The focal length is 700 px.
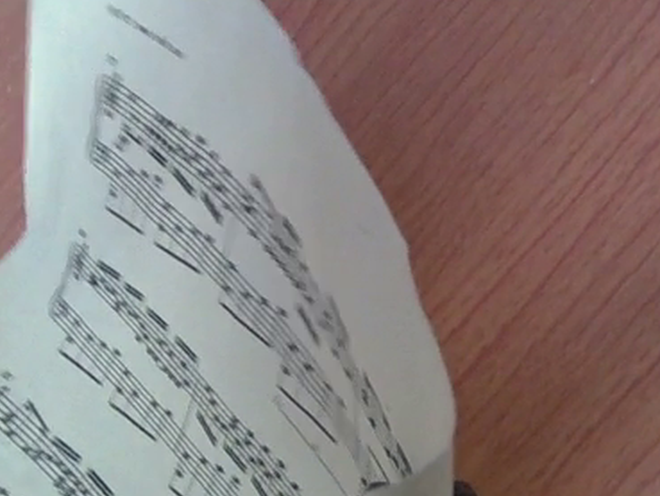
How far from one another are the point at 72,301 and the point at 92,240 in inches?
0.67

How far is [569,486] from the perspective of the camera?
143mm

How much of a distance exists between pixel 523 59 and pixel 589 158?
3.3cm

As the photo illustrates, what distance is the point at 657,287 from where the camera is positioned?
0.148 metres

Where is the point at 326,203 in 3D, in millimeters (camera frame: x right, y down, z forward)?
(0, -11, 179)

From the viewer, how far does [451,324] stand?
0.534ft

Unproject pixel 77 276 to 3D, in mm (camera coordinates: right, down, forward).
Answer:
(-67, 8, 196)

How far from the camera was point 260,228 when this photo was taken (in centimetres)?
18.0

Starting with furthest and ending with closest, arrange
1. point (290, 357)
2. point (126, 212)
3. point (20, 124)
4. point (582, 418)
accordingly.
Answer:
1. point (20, 124)
2. point (126, 212)
3. point (290, 357)
4. point (582, 418)

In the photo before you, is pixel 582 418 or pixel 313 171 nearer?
pixel 582 418

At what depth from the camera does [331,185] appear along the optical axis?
181 mm

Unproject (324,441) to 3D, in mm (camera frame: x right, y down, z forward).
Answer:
(-1, 44, 159)

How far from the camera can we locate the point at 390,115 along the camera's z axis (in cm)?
18.5

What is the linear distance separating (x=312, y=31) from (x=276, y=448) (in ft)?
0.378

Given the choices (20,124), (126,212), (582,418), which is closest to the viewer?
(582,418)

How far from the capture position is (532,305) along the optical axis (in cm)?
15.7

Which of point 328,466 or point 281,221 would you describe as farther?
point 281,221

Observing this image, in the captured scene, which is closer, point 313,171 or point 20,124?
point 313,171

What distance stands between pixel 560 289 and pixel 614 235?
0.018 meters

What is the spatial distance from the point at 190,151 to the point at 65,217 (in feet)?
0.138

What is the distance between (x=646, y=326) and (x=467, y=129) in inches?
2.58

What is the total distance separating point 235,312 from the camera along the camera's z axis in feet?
0.576

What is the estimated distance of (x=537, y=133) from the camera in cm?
16.9
